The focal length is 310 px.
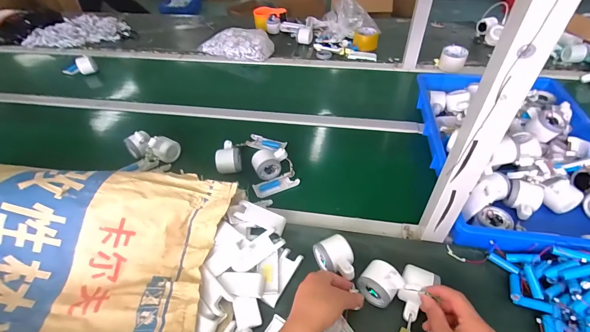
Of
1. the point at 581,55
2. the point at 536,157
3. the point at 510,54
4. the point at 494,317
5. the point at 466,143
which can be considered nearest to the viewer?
the point at 510,54

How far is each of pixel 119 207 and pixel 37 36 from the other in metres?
1.56

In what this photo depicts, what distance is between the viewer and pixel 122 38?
57.44 inches

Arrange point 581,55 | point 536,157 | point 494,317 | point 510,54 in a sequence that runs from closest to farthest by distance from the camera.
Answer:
point 510,54 < point 494,317 < point 536,157 < point 581,55

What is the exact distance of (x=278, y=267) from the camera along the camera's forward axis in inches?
21.82

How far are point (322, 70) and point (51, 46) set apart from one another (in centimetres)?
129.2

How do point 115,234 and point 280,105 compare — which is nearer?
point 115,234

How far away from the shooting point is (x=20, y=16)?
163.9cm

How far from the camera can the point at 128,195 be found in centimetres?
51.5

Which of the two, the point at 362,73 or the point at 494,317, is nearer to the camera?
the point at 494,317

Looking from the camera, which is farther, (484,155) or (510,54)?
(484,155)

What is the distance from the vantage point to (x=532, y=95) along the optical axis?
2.746 ft

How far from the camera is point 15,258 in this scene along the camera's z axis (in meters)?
0.51

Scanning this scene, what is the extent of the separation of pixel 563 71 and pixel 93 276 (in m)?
1.48

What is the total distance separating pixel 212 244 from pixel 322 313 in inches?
10.82

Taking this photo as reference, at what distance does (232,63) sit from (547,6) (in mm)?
1108

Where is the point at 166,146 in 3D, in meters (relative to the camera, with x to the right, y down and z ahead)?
(-0.332, -0.050, 0.790)

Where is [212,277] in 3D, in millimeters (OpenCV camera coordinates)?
(-144, 194, 532)

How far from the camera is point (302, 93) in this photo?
134.1cm

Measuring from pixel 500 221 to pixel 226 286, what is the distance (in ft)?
1.66

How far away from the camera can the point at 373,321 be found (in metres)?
0.49

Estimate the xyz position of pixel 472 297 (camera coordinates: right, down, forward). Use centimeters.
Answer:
(30.4, 22.5, 52.4)

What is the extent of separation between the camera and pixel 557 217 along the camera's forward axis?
2.056 feet
